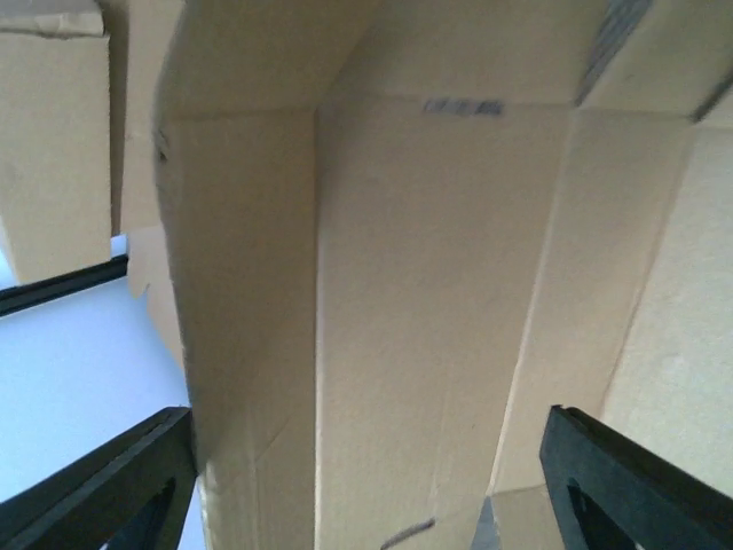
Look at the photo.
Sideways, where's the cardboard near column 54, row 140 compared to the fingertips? left: 0.171 metres
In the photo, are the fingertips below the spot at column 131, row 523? no
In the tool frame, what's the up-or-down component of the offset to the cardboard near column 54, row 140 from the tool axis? up: 0.036 metres
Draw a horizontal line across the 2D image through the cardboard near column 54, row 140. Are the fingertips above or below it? below
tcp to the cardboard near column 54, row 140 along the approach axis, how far roughly 0.172 metres
